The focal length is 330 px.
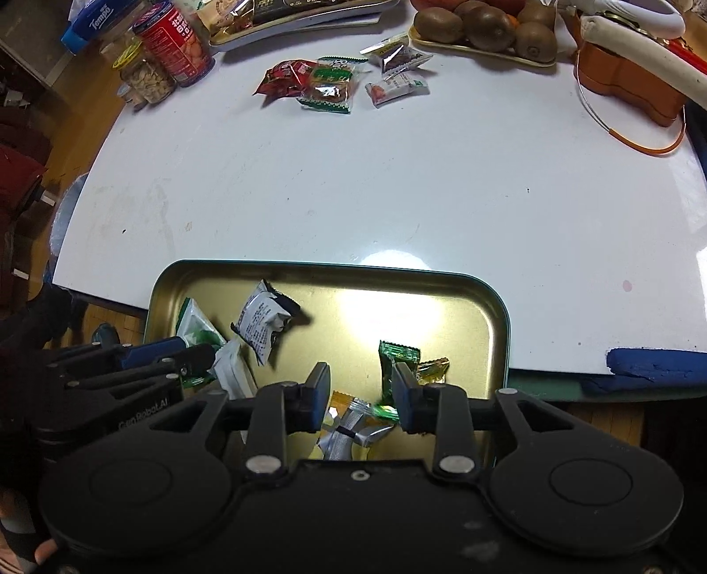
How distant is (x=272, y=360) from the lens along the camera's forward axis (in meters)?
0.264

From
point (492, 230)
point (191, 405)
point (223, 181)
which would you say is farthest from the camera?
point (223, 181)

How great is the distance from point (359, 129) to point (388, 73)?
0.253 ft

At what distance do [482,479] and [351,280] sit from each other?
214 millimetres

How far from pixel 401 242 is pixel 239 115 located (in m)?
0.277

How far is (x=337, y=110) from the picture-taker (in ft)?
1.039

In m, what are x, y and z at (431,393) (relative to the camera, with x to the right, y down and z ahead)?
(0.021, 0.032, 0.097)

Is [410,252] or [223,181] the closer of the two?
[410,252]

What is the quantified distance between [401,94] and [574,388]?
0.329 metres

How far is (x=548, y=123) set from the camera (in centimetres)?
26.8

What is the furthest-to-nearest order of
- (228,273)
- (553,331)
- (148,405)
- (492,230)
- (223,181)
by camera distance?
(223,181), (228,273), (492,230), (553,331), (148,405)

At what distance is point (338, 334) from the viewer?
25.7 cm

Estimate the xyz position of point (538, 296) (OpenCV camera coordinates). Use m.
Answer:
(0.139, 0.005, 0.234)

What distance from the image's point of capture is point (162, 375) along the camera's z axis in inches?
5.58

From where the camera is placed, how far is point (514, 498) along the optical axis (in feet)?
0.143

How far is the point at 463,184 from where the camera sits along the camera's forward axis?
0.270 m

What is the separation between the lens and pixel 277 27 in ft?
1.128

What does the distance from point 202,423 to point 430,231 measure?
233 mm

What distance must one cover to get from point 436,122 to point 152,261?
1.144 ft

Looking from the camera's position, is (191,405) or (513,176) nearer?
(191,405)

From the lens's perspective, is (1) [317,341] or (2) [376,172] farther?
(2) [376,172]

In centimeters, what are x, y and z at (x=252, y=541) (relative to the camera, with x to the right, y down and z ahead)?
(-1.7, 3.8, 3.7)

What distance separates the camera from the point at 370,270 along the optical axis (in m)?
0.237
